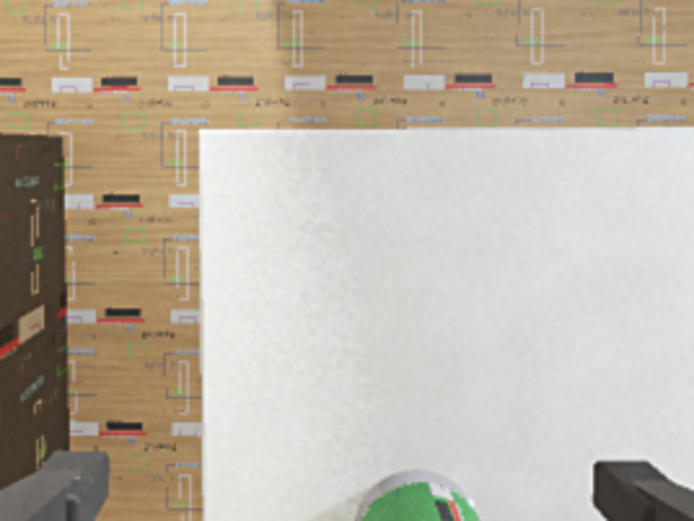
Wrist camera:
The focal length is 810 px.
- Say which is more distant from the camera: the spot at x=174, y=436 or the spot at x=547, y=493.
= spot at x=174, y=436
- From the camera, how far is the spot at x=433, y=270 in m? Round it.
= 0.40
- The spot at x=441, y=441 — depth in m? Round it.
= 0.41
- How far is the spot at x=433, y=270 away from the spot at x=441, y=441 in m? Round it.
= 0.09
